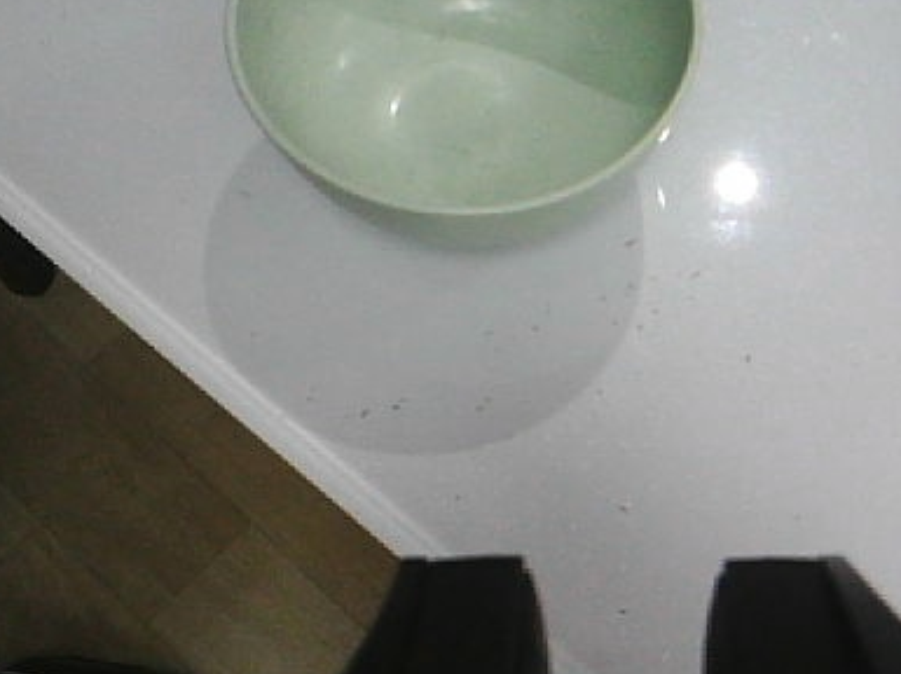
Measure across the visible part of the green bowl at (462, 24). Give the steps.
True size ≈ 12.9 cm
Opposite edges: (228, 32), (693, 32)
Size in pixels = 693 − 228 = 465 px
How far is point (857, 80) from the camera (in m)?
0.400
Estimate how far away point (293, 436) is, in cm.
33.6
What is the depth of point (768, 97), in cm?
39.5
